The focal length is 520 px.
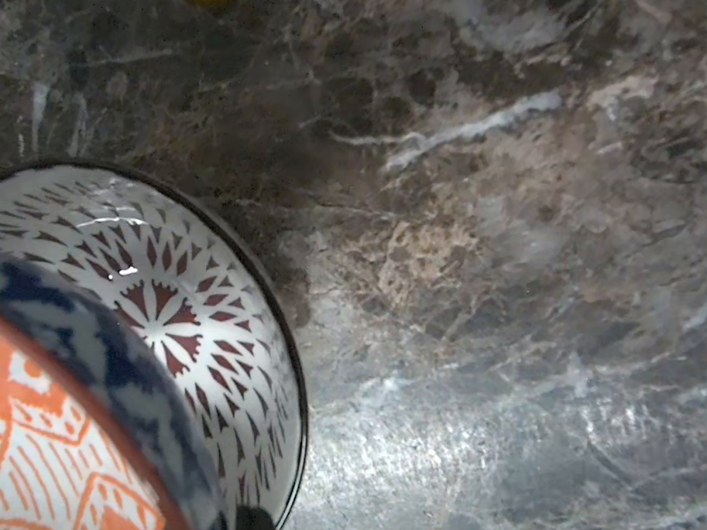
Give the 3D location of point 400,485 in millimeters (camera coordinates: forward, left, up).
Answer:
(193, -13, -69)

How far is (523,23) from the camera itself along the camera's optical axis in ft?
0.512

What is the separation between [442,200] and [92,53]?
123 mm

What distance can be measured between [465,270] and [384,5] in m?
0.077

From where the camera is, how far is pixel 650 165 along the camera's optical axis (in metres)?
0.165

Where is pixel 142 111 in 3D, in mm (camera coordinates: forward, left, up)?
(163, 71, 49)

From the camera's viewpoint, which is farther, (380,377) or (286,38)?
(380,377)

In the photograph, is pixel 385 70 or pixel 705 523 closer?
pixel 385 70

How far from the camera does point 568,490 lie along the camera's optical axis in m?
0.190

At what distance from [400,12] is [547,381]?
0.112 metres

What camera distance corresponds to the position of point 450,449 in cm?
18.9

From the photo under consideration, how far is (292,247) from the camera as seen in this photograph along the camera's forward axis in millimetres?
174

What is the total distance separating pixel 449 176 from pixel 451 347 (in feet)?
0.165

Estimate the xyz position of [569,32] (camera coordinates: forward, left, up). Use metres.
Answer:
(0.157, -0.055, 0.059)

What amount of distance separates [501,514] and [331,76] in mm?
142

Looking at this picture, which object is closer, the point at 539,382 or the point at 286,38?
the point at 286,38

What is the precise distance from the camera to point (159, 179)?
0.169 metres

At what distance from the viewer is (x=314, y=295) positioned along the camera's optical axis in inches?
6.98

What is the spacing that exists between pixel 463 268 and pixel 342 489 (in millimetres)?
84

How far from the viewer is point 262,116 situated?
0.163m

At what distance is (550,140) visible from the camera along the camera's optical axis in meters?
0.164
